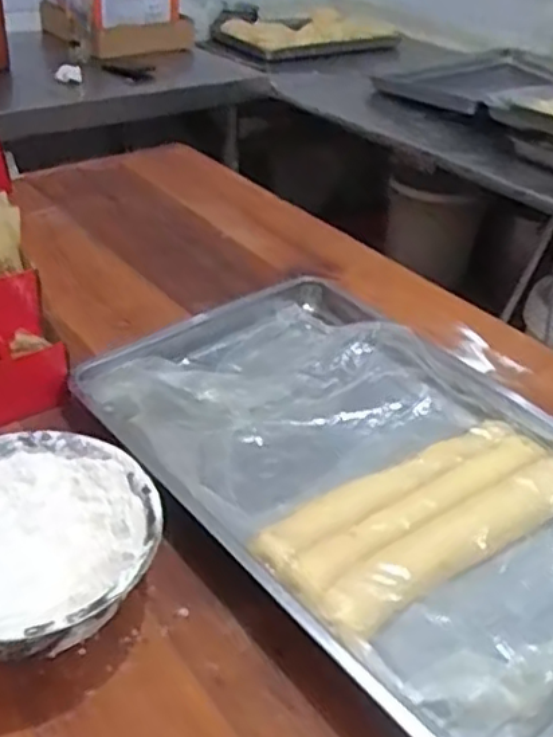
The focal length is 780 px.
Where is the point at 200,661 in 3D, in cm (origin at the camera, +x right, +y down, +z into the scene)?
(-6.3, 23.9, 65.2)

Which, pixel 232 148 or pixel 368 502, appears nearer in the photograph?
pixel 368 502

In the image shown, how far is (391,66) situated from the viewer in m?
2.427

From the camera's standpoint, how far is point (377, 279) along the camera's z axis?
1241 mm

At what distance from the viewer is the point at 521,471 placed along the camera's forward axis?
0.806m

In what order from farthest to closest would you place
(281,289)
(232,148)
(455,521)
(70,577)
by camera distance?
(232,148), (281,289), (455,521), (70,577)

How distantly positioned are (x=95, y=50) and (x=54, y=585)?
1650mm

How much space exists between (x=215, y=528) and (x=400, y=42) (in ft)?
6.909

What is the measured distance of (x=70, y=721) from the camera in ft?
1.953

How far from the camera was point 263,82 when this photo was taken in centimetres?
195.0

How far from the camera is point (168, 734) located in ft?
1.944

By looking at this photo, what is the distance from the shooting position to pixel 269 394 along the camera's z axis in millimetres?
917

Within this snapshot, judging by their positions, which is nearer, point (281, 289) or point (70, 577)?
point (70, 577)

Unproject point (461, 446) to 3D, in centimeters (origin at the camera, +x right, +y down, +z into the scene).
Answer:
(19.3, 8.1, 84.4)

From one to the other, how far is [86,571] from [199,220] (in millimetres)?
733

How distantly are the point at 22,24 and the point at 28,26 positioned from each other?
0.262 feet

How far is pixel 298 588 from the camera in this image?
668 millimetres

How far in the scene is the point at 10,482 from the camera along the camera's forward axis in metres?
0.711

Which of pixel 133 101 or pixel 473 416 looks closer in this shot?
pixel 473 416

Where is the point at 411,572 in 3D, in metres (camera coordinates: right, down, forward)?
(0.118, 0.179, 0.713)

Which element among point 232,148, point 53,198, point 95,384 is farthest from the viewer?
point 232,148

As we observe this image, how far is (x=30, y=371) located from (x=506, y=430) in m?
0.522

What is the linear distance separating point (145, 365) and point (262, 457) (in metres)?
0.163
